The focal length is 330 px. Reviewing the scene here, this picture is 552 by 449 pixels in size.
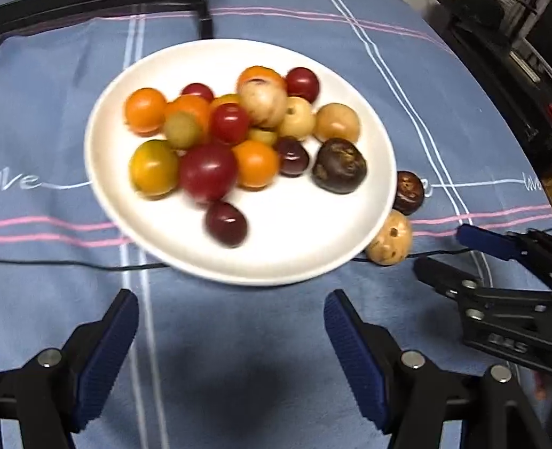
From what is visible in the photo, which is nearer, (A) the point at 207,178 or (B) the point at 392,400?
(B) the point at 392,400

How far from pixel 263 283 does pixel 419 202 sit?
0.568 feet

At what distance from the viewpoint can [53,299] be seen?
0.607 feet

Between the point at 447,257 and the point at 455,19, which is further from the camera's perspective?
the point at 455,19

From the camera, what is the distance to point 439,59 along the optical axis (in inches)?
17.05

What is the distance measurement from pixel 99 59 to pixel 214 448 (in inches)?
15.21

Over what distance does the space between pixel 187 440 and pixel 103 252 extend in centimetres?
14.3

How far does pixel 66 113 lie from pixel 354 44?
364 mm

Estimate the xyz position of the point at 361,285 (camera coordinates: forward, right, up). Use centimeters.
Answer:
(24.5, 6.7, -4.7)

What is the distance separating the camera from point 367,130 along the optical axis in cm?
29.3

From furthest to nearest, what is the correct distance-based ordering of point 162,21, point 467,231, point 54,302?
point 162,21 → point 467,231 → point 54,302

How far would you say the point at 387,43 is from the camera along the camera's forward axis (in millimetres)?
409

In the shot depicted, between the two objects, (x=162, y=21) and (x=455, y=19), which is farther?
(x=455, y=19)

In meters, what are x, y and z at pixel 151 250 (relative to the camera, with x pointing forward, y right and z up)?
(0.187, -0.074, -0.016)

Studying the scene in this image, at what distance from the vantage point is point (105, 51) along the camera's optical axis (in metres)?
0.304

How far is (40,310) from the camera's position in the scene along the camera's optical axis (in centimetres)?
17.9

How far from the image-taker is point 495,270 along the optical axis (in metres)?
0.283

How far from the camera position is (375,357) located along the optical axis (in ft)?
0.268

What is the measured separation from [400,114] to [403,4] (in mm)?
408

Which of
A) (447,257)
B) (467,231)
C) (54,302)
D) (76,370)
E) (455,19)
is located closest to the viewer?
(76,370)

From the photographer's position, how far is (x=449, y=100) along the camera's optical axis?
15.06 inches

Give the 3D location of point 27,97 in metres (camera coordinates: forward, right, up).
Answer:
(0.249, -0.254, 0.132)

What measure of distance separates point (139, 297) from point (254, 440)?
0.125 m
